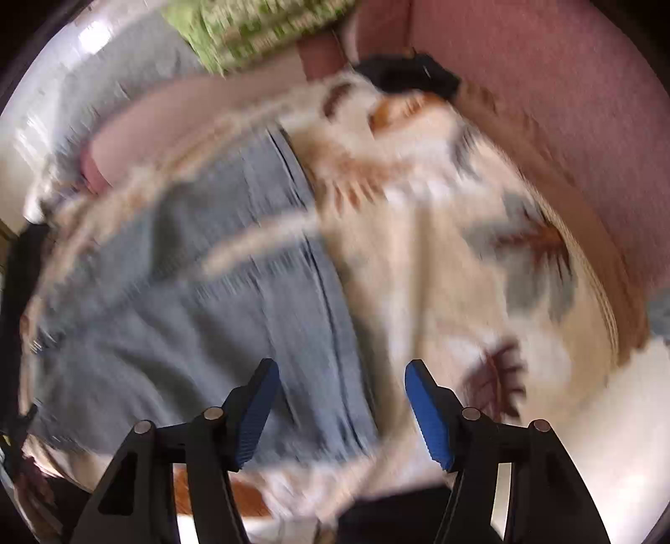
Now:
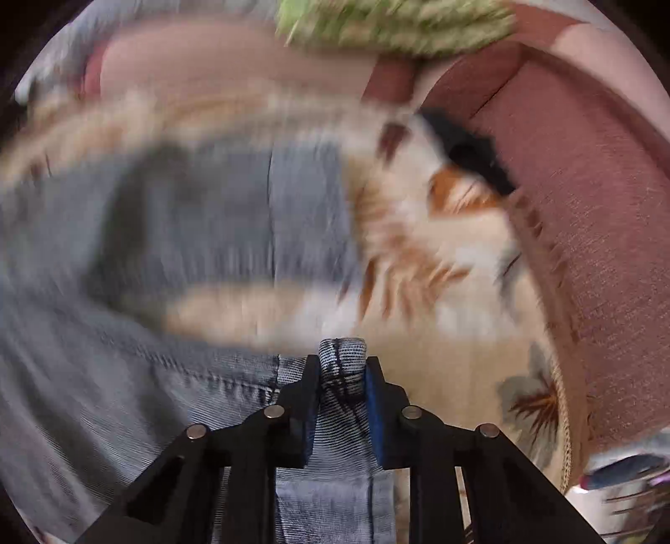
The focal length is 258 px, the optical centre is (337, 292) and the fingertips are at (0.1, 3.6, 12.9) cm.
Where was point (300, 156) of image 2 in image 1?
[259, 148]
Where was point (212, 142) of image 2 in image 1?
[204, 168]
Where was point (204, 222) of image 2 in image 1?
[211, 212]
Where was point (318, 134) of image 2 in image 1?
[270, 128]
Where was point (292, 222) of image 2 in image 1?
[261, 187]
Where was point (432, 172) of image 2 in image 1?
[369, 107]
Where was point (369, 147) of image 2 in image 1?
[315, 115]
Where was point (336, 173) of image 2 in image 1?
[285, 146]
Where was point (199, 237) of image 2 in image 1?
[211, 221]
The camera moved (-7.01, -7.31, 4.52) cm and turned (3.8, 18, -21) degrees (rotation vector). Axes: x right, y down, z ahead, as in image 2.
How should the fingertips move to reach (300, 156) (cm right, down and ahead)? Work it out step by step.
Match in image 1: (259, 148)
Lens distortion: significant, but it mostly cancels in the depth
With the camera's turn undone = (259, 148) rotated by (-3.8, -18, 21) degrees = (228, 119)
Shift in x = 228 - 300 = -72 px
Pixels from centre = 228 - 337 = -109 px
Depth = (focal length * move right - pixels from centre * move ahead) / shift = (258 * (-7.01) - (-109) * 4.52) / (-72) = (-1808.58 - (-492.68)) / (-72) = -1315.9 / (-72) = 18.3 cm
Right of the camera ~ -3.0 cm
Down from the camera ~ -10.8 cm
From the fingertips = (right, down, depth) - fingertips = (-3.0, -10.8, 18.3) - (0.1, 3.6, 12.9) = (-3.1, -14.4, 5.4) cm
Between the fingers? no
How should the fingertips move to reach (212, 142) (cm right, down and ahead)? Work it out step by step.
Match in image 1: (204, 168)
Lens distortion: too large to triangulate
Depth ~ 18.4 cm
Right of the camera ~ -11.4 cm
Down from the camera ~ -13.6 cm
From the fingertips = (right, down, depth) - fingertips = (-11.4, -13.6, 18.4) - (0.1, 3.6, 12.9) = (-11.5, -17.2, 5.5) cm
Between the fingers? no
